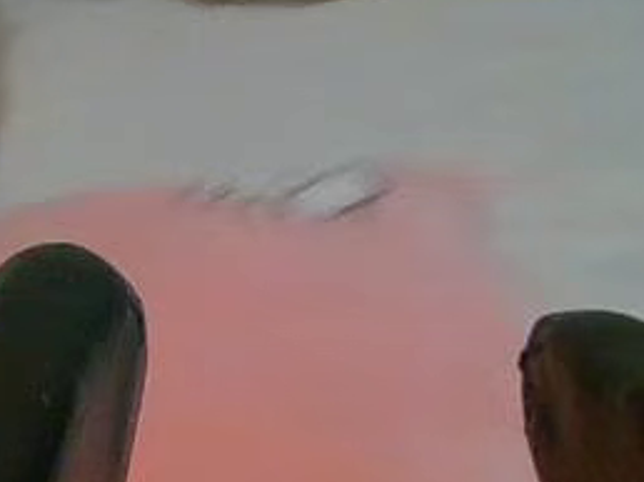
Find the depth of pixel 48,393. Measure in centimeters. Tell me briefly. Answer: Maybe 7.4 centimetres.
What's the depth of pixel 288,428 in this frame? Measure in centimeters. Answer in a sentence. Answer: It's 24.8 centimetres away.
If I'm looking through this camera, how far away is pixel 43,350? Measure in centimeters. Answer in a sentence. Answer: Its depth is about 8.0 centimetres.
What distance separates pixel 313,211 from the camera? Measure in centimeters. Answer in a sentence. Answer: Pixel 313,211 sits about 33.6 centimetres away.
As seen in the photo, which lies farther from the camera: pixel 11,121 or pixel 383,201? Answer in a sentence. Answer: I'd go with pixel 11,121.
